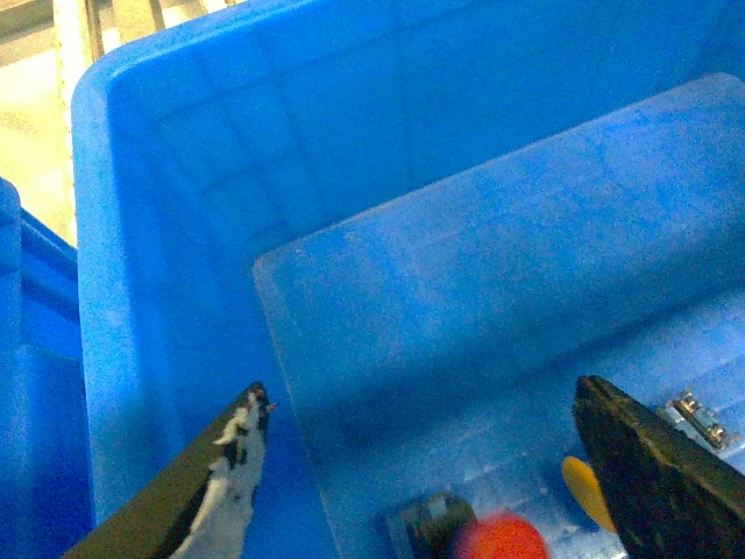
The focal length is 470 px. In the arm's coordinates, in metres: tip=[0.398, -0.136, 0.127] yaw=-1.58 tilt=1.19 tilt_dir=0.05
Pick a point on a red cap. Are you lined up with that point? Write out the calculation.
Red cap: at (520, 536)
Going straight down, the gripper lands at: (453, 522)
Gap right in the image ≈ 0.024 m
Gap up in the image ≈ -0.011 m
Image right, in the arm's axes = (cos(yaw), sin(yaw)) = (cos(-1.58), sin(-1.58)) = (-0.009, -1.000)
Image up, in the arm's axes = (-sin(yaw), cos(yaw)) = (1.000, -0.009)
Move = gap right × image right + gap up × image up = 0.024 × (-0.009, -1.000) + (-0.011) × (1.000, -0.009) = (-0.011, -0.024) m
New position = tip + move = (0.398, -0.136) + (-0.011, -0.024) = (0.387, -0.160) m
Length of the move = √((-0.011)² + (-0.024)²) = 0.026 m
Lined up (within 0.02 m)? 0.026 ≥ 0.02, so no
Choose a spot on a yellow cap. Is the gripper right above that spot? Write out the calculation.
Yellow cap: at (580, 478)
Going straight down, the gripper lands at: (453, 522)
Gap right in the image ≈ 0.062 m
Gap up in the image ≈ 0.021 m
Image right, in the arm's axes = (cos(yaw), sin(yaw)) = (cos(-1.58), sin(-1.58)) = (-0.009, -1.000)
Image up, in the arm's axes = (-sin(yaw), cos(yaw)) = (1.000, -0.009)
Move = gap right × image right + gap up × image up = 0.062 × (-0.009, -1.000) + 0.021 × (1.000, -0.009) = (0.020, -0.062) m
New position = tip + move = (0.398, -0.136) + (0.020, -0.062) = (0.418, -0.198) m
Length of the move = √(0.020² + (-0.062)²) = 0.065 m
Lined up (within 0.02 m)? 0.065 ≥ 0.02, so no
